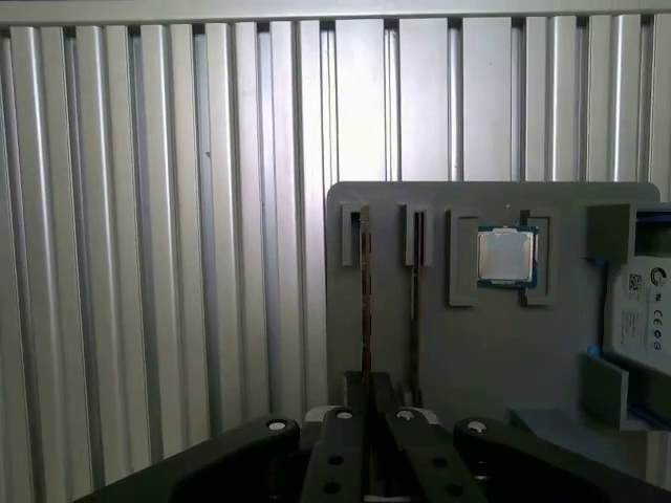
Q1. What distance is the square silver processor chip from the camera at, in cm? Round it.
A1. The square silver processor chip sits about 25 cm away.

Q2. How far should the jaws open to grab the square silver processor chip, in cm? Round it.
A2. 3 cm wide.

